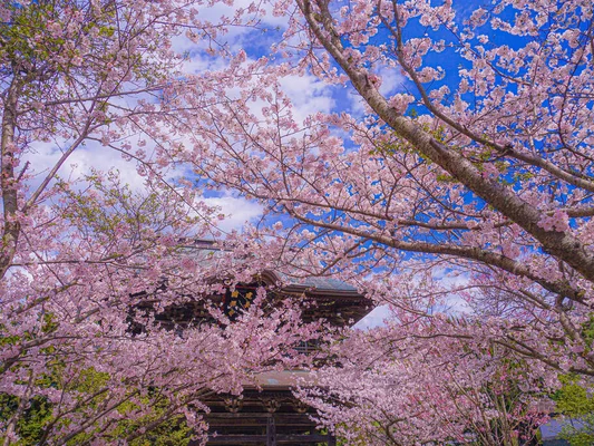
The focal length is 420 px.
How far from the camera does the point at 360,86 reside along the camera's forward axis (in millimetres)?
3857

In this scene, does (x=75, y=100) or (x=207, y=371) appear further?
(x=207, y=371)

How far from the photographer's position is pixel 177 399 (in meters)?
6.85

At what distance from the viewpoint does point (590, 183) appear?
349cm

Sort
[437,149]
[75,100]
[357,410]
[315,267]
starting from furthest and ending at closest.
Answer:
1. [357,410]
2. [315,267]
3. [75,100]
4. [437,149]

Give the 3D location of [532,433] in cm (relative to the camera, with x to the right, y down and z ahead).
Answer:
(603, 539, 1090)

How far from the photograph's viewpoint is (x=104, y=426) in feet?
22.5

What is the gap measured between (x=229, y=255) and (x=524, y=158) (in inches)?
162

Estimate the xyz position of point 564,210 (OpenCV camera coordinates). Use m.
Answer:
(1.93, -0.09, 3.07)

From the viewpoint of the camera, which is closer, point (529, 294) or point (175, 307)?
point (529, 294)

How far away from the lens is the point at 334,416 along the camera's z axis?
10082 millimetres

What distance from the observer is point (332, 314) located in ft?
41.4

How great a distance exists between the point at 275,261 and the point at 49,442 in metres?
5.05

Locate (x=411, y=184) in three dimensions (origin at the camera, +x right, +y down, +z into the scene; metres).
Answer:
(1.68, -0.56, 6.20)

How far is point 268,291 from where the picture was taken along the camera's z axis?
35.5 feet

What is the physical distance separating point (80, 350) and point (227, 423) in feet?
20.5

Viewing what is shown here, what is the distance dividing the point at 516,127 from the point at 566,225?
2.54m

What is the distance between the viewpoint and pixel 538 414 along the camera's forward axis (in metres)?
10.3

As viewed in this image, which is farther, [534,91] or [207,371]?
[207,371]

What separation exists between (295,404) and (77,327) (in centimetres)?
693

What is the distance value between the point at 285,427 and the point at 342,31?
9869mm

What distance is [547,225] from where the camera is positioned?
2853 millimetres

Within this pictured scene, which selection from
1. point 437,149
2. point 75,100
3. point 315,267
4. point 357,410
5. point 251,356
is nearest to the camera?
point 437,149
